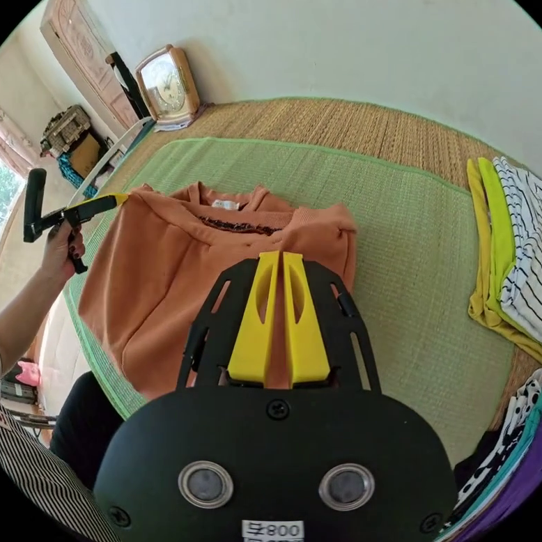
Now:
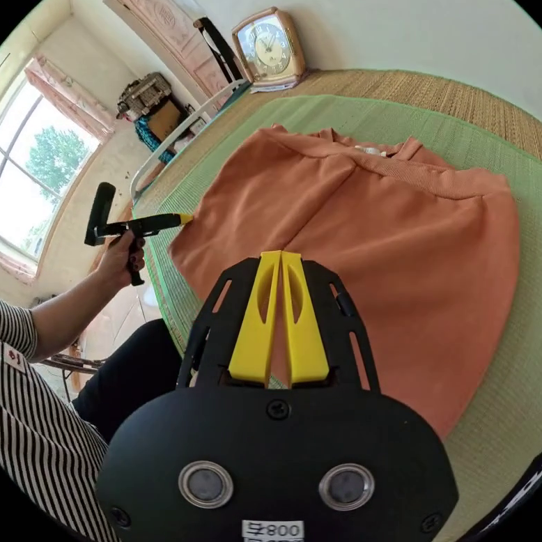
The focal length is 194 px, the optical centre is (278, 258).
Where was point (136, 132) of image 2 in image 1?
[60, 169]
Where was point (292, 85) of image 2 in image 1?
[187, 124]
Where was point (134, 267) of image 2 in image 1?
moved
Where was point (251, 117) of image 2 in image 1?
[148, 163]
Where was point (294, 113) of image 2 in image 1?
[180, 160]
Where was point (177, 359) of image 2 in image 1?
[109, 400]
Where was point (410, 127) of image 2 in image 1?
[271, 167]
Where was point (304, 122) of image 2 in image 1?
[185, 172]
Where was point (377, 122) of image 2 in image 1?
[242, 167]
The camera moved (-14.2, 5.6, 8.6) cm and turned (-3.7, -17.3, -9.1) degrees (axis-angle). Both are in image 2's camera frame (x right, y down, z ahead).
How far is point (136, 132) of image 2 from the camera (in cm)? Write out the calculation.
In image 1: (60, 169)
Lens distortion: too large to triangulate
Depth: about 184.8 cm
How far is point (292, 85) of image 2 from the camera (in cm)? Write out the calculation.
In image 1: (187, 124)
Lens distortion: too large to triangulate
Depth: about 61.5 cm
